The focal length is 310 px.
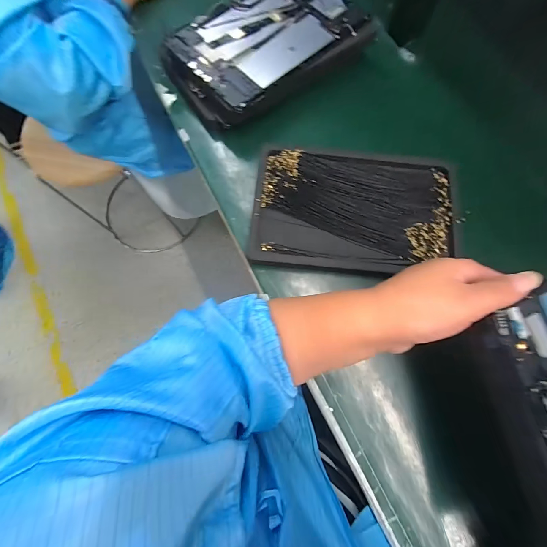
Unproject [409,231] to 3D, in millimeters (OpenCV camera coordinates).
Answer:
(163, -51, 355)

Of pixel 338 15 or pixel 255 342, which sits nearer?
pixel 255 342

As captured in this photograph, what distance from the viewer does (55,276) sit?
1.153m

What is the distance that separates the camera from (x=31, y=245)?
1.144 m

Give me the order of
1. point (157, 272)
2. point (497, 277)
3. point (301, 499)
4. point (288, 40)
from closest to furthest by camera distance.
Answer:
point (497, 277), point (301, 499), point (288, 40), point (157, 272)

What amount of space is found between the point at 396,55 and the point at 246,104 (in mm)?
256

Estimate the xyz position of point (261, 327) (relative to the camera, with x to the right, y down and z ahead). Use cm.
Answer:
(-0.8, 3.8, 22.4)

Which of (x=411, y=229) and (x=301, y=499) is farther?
(x=411, y=229)

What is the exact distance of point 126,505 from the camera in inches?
5.15

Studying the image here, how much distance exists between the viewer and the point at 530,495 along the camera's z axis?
211mm

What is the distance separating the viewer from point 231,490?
6.78 inches

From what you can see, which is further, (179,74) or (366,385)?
(179,74)

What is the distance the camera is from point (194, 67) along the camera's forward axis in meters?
0.367

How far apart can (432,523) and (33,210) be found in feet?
4.546

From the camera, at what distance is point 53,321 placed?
3.818ft

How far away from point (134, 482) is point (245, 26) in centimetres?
48.9

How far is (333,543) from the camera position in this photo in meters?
0.234

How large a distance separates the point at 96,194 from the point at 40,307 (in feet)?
1.487

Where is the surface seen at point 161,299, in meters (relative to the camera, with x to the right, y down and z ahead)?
(-0.450, 0.102, 1.276)

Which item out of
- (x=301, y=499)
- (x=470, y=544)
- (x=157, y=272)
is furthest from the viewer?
(x=157, y=272)

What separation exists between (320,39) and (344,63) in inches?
2.02

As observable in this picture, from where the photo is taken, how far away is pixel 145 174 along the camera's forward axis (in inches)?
31.13

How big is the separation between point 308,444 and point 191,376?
0.207 meters
